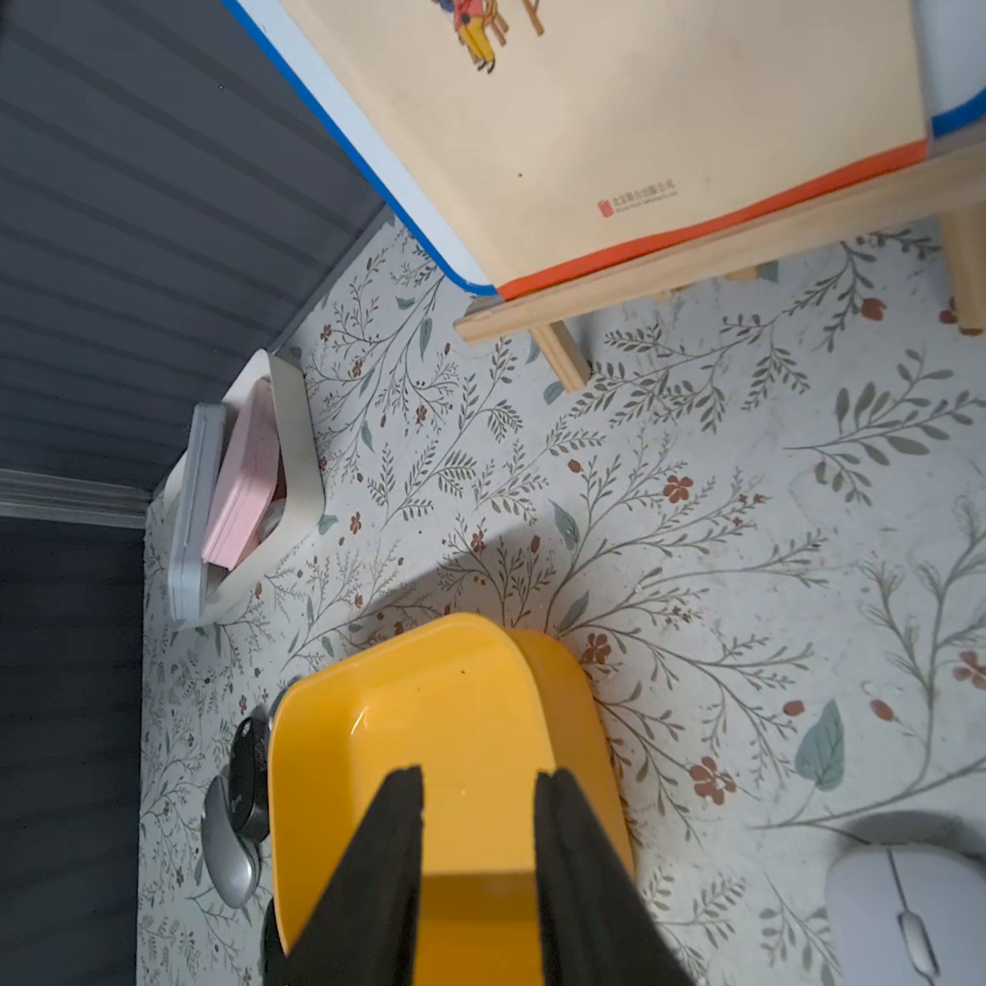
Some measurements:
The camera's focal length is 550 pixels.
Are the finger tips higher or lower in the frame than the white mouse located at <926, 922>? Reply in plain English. In the frame, the finger tips appear higher than the white mouse located at <926, 922>.
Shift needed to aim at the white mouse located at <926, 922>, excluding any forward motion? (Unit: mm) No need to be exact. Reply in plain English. The offset is 148 millimeters right and 118 millimeters down.
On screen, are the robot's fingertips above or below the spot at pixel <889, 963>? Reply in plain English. The robot's fingertips appear above the spot at pixel <889, 963> in the camera image.
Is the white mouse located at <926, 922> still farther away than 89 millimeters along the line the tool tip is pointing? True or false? false
